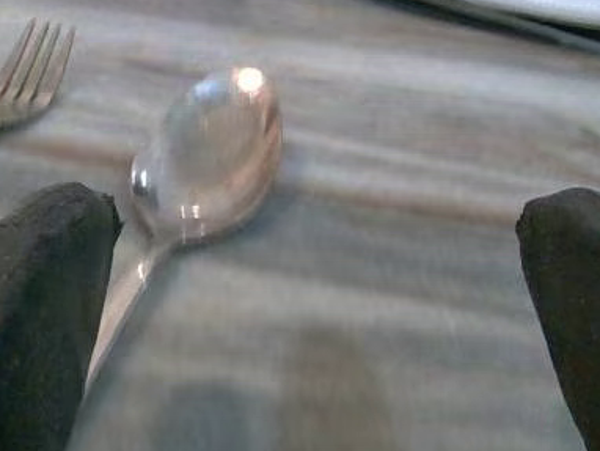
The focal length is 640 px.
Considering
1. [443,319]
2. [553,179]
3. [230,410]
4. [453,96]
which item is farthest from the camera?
[453,96]

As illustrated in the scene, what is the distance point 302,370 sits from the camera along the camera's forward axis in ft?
0.479

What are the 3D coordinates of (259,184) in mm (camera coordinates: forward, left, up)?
(176, 11, 11)

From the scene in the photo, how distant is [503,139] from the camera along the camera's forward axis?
25.3 cm

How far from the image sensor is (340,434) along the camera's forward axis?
13.4 centimetres

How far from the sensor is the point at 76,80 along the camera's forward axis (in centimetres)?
24.1

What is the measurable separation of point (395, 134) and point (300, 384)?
0.129 metres

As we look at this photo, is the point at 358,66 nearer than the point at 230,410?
No

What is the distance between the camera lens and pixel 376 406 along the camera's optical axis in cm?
14.1

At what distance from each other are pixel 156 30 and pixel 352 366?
8.27 inches

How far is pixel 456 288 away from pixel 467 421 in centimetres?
4.4

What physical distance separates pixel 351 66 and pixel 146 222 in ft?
0.507

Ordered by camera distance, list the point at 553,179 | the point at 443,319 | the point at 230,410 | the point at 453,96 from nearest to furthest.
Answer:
the point at 230,410, the point at 443,319, the point at 553,179, the point at 453,96

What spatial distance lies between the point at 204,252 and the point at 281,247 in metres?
0.022

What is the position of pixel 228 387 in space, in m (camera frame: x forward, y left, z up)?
(0.139, 0.016, -0.035)

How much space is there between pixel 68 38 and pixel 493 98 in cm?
19.0

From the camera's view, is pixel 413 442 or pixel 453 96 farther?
pixel 453 96

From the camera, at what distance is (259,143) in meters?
0.179

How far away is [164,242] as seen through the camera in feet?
0.539

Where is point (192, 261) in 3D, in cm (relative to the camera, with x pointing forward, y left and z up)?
(16.8, 2.8, -0.9)

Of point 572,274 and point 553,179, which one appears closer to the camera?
point 572,274

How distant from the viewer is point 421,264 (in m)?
0.182

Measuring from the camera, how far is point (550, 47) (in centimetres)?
34.7
